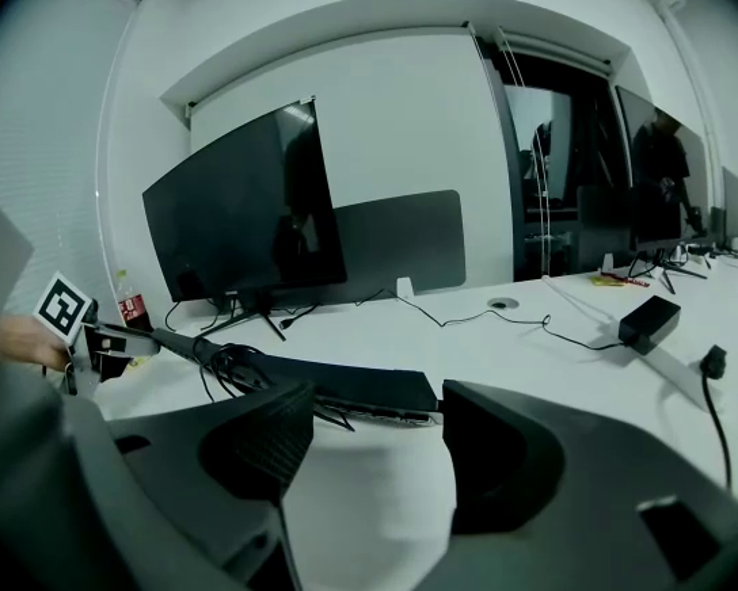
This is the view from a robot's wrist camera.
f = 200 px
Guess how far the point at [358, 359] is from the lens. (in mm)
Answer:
321 millimeters
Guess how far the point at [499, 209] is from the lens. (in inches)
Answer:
24.1 inches
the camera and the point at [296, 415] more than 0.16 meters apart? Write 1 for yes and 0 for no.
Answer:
0
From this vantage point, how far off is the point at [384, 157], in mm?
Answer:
607 millimeters
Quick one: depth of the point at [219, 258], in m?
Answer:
0.442 meters
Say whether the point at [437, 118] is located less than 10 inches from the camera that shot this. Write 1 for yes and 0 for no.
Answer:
0
